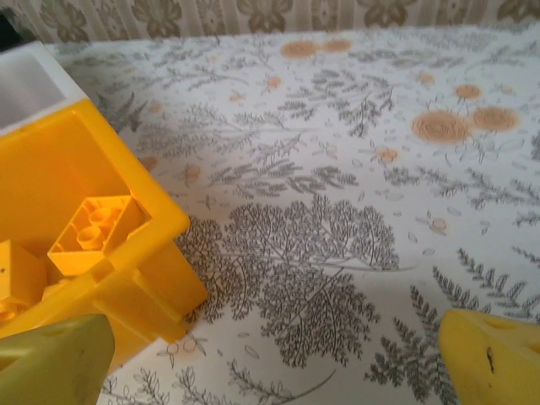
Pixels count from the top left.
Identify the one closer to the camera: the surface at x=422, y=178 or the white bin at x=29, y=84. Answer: surface at x=422, y=178
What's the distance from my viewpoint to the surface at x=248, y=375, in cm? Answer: 15.8
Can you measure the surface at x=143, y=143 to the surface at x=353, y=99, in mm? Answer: 188
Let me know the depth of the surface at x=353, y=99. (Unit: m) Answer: 0.289
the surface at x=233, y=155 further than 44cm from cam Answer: no
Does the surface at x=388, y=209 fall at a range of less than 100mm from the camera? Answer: no
